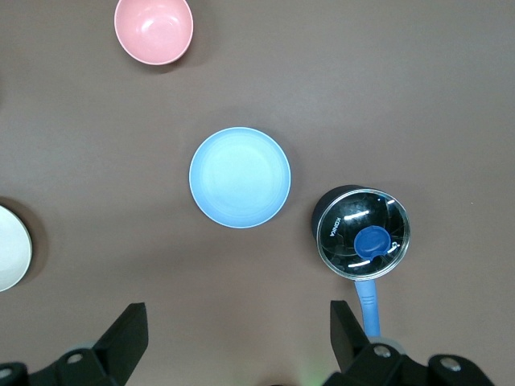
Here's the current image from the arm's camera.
Tell me how wide the blue plate is.
A. 14cm
B. 20cm
Answer: B.
Work out how far the blue plate is from the camera's viewpoint.
A. 98cm
B. 63cm
Answer: B.
